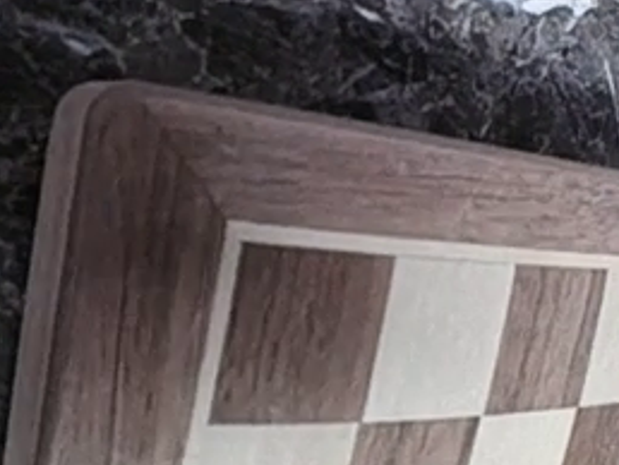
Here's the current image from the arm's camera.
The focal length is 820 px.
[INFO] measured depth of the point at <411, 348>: 15.3 cm
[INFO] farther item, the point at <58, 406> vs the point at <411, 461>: the point at <411, 461>
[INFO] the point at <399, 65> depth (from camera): 17.8 cm
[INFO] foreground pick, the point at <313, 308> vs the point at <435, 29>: the point at <313, 308>
